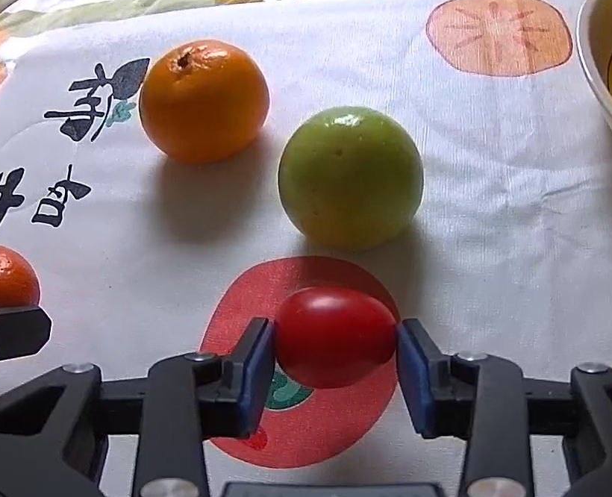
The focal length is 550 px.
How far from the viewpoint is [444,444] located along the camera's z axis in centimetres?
17.3

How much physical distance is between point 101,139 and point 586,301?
253 mm

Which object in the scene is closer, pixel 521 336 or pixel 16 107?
pixel 521 336

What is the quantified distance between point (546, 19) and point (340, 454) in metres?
0.254

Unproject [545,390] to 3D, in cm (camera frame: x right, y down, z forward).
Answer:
(4.3, 2.6, 9.2)

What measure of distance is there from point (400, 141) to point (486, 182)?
0.054 meters

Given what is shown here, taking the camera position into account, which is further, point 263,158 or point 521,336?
point 263,158

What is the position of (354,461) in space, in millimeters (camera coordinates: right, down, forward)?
(15, 71, 176)

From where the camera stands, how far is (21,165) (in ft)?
0.968

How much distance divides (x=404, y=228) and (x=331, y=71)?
0.109 m

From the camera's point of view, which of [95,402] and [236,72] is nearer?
[95,402]

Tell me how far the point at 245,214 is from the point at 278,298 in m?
0.045

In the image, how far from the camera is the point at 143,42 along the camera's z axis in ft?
1.107

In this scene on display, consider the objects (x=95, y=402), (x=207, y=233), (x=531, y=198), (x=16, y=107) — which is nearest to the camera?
(x=95, y=402)

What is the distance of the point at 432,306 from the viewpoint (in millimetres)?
200

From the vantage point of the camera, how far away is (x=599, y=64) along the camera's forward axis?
0.736ft

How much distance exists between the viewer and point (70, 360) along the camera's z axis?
0.217 meters

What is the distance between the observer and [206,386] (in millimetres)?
103

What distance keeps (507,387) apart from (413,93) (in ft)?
0.665

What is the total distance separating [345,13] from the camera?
313 mm

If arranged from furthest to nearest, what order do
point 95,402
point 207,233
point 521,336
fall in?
point 207,233 > point 521,336 > point 95,402

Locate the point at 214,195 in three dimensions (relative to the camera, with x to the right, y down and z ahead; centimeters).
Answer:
(-4.2, -2.4, 25.1)

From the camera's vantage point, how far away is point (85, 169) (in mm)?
280
